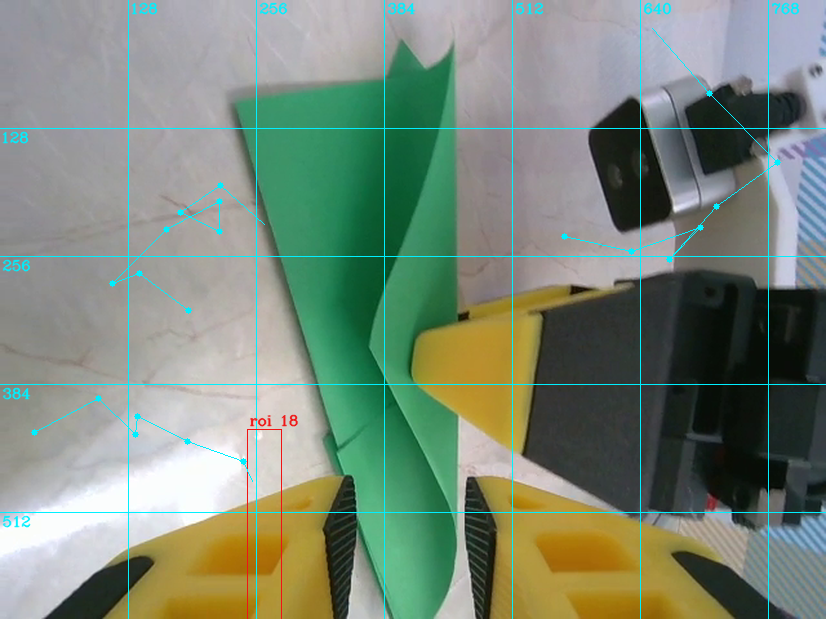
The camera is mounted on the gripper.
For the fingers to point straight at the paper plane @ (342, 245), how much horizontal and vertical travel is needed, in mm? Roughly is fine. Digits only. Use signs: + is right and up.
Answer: -19, +25
